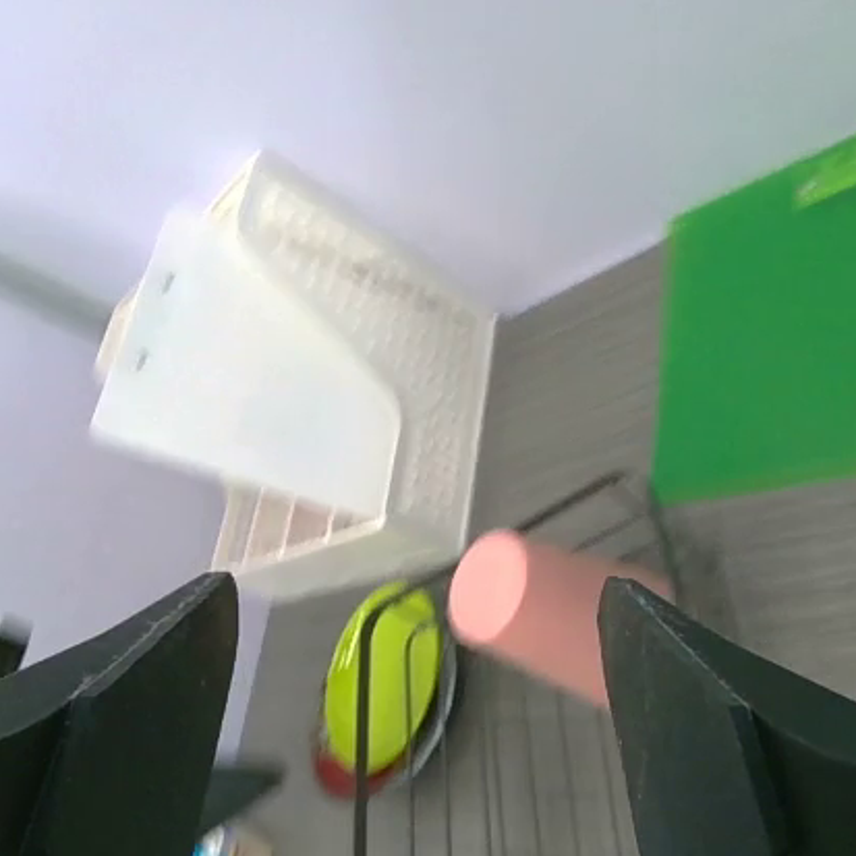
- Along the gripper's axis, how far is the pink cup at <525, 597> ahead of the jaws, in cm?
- Only counting the approach direction, the pink cup at <525, 597> is forward of the fingertip plane by 13.6 cm.
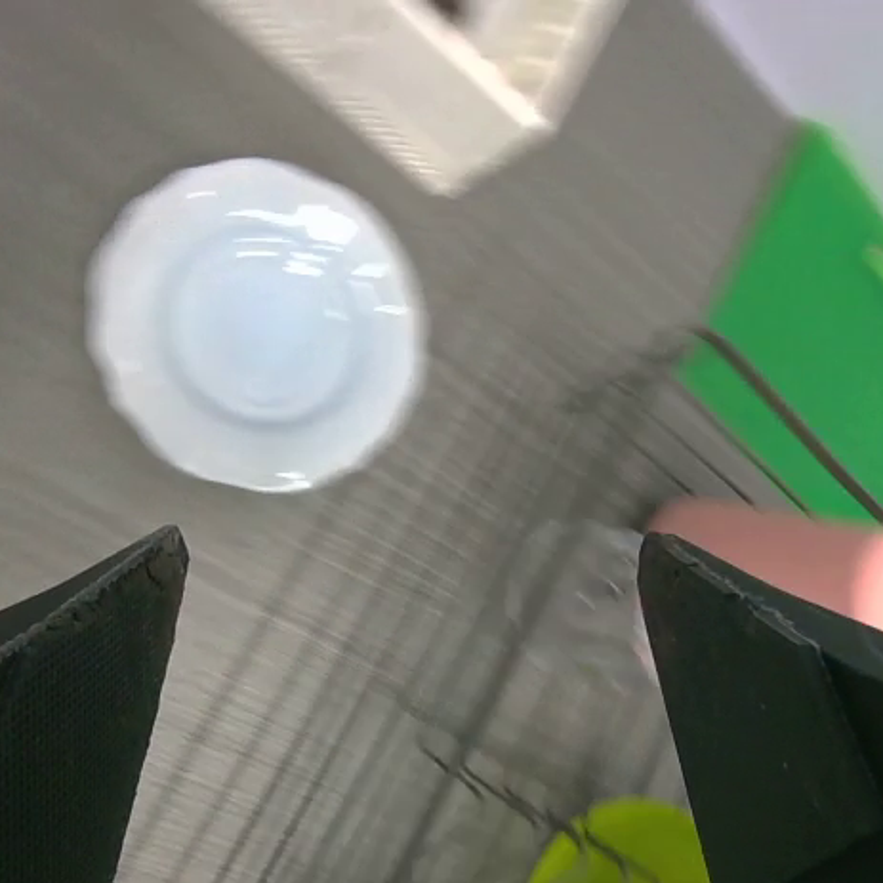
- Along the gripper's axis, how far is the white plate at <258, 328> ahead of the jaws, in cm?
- Only counting the approach direction, the white plate at <258, 328> is forward of the fingertip plane by 17.8 cm.
